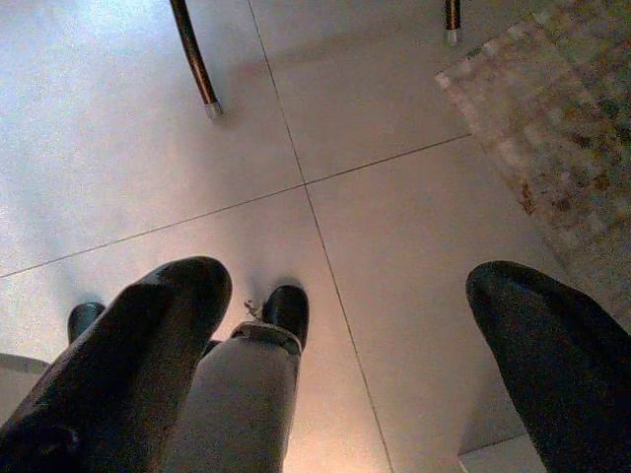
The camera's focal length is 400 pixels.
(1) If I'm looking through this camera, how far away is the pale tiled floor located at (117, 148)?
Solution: Roughly 0.631 meters.
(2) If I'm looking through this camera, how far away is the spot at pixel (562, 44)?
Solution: Roughly 0.664 meters.
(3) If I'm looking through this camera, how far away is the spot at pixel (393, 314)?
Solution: Roughly 0.619 meters.
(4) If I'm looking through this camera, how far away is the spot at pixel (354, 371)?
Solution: Roughly 0.617 meters.
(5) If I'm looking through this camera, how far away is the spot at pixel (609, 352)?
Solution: Roughly 0.062 meters.
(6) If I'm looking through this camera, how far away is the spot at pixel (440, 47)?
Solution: Roughly 0.649 meters.
